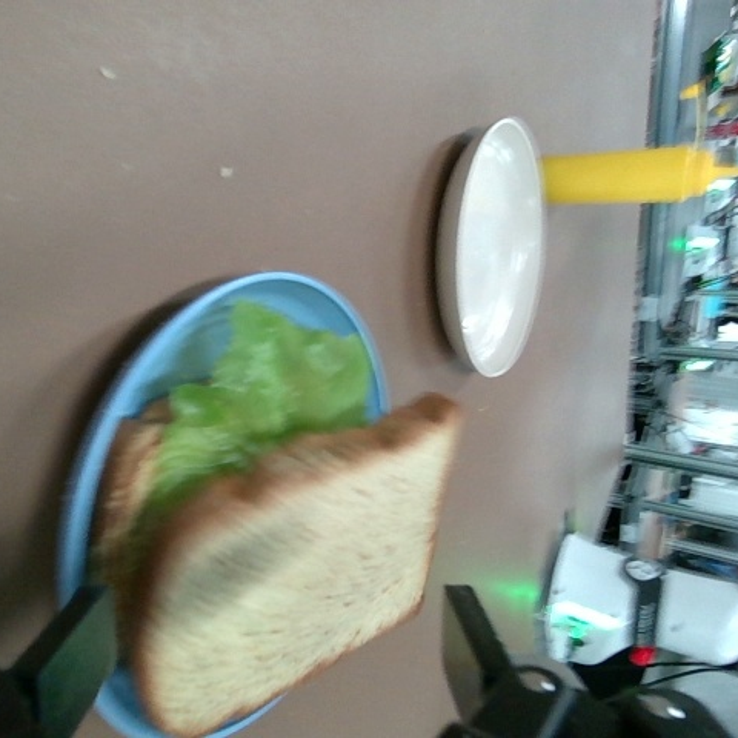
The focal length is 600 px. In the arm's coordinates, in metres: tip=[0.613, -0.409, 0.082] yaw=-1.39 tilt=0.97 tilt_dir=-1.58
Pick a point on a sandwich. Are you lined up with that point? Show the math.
Sandwich: pixel (255, 561)
Where the gripper would land, going straight down: (187, 562)
Error right in the picture ≈ 0.024 m
Error up in the picture ≈ -0.009 m
Picture right, in the arm's axes = (cos(yaw), sin(yaw)) = (cos(-1.39), sin(-1.39)) = (0.180, -0.984)
Picture up, in the arm's axes = (-sin(yaw), cos(yaw)) = (0.984, 0.180)
Move = error right × picture right + error up × picture up = 0.024 × (0.180, -0.984) + (-0.009) × (0.984, 0.180) = (-0.005, -0.025) m
New position = tip + move = (0.613, -0.409) + (-0.005, -0.025) = (0.608, -0.434) m
Length of the move = √((-0.005)² + (-0.025)²) = 0.025 m
Lined up (within 0.02 m)? 0.025 ≥ 0.02, so no
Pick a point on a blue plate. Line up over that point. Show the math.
Blue plate: pixel (180, 352)
Where the gripper would land, going straight down: (187, 562)
Error right in the picture ≈ 0.039 m
Error up in the picture ≈ 0.056 m
Picture right, in the arm's axes = (cos(yaw), sin(yaw)) = (cos(-1.39), sin(-1.39)) = (0.180, -0.984)
Picture up, in the arm's axes = (-sin(yaw), cos(yaw)) = (0.984, 0.180)
Move = error right × picture right + error up × picture up = 0.039 × (0.180, -0.984) + 0.056 × (0.984, 0.180) = (0.062, -0.028) m
New position = tip + move = (0.613, -0.409) + (0.062, -0.028) = (0.675, -0.437) m
Length of the move = √(0.062² + (-0.028)²) = 0.068 m
Lined up to begin with (within 0.02 m)? 0.068 ≥ 0.02, so no
